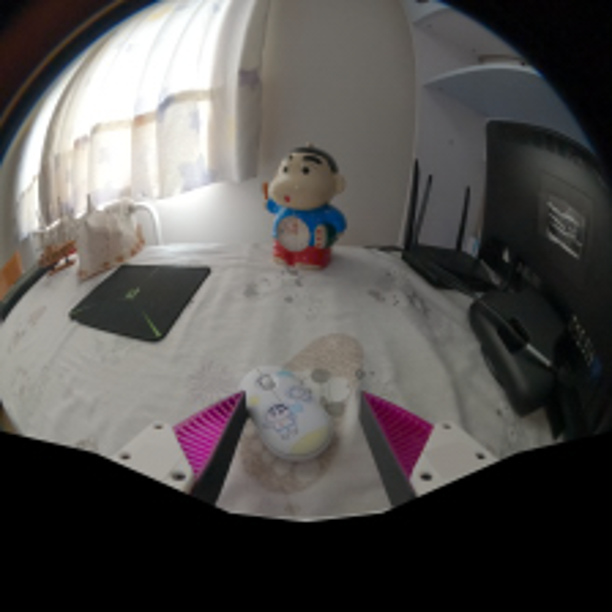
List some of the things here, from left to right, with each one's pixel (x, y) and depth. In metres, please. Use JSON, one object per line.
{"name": "black mouse pad", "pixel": [137, 301], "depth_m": 0.323}
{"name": "cartoon boy figurine", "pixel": [304, 184], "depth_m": 0.340}

